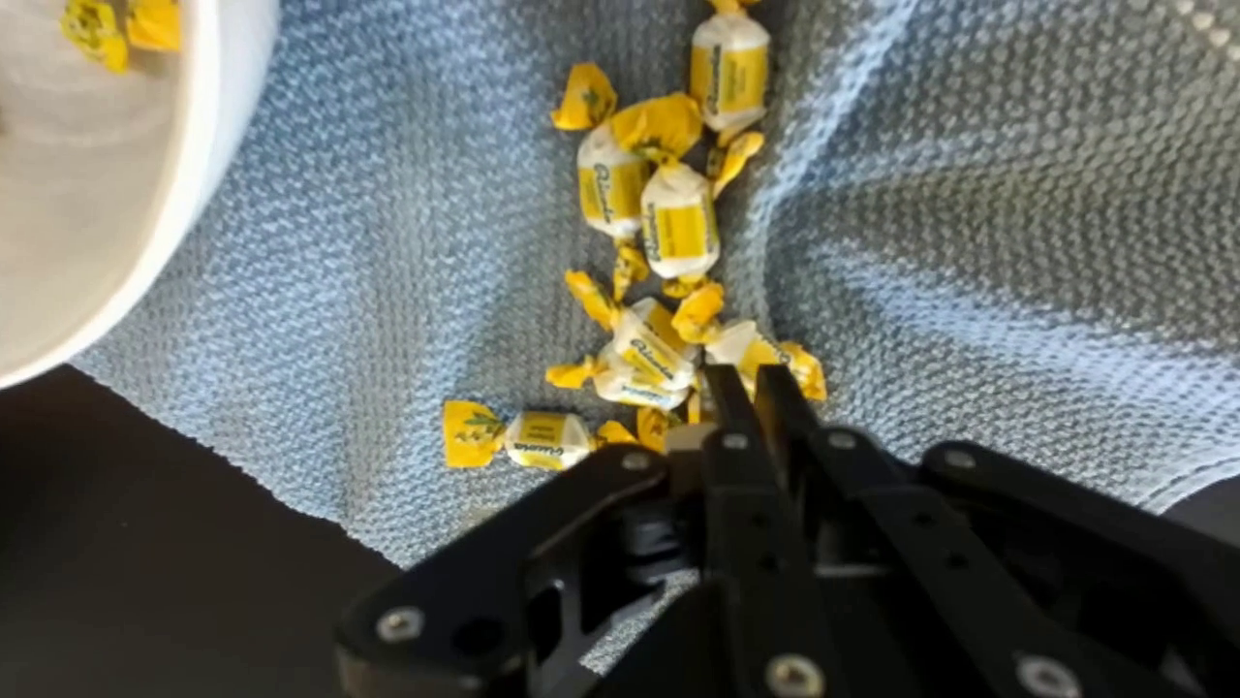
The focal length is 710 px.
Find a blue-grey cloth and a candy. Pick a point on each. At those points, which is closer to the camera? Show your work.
Blue-grey cloth: pixel (979, 211), depth ≈ 17.8 cm
Candy: pixel (544, 439), depth ≈ 20.2 cm
Depths: 17.8 < 20.2
Closer to the camera: blue-grey cloth
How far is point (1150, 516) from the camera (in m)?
0.11
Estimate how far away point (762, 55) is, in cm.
15.4
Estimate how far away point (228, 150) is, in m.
0.12
